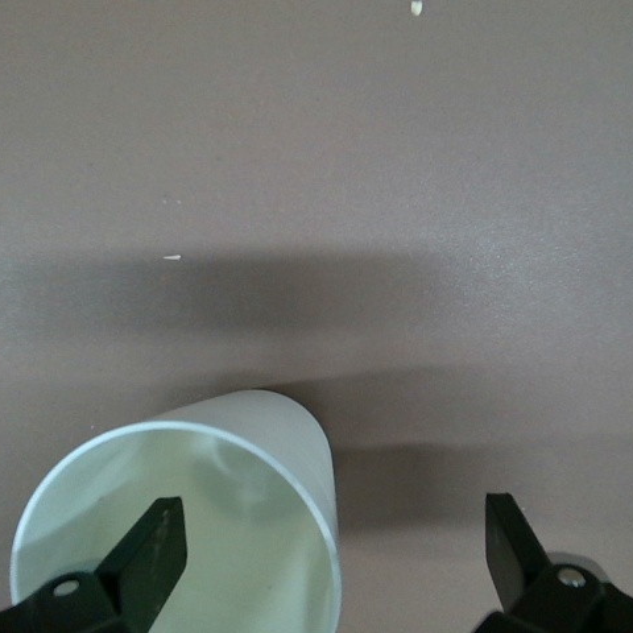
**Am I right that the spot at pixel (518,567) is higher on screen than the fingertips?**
No.

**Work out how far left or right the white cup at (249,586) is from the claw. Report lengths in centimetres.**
Roughly 2.7 centimetres to the left for the white cup at (249,586).

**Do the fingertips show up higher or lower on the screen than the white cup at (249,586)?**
The fingertips are higher in the picture.

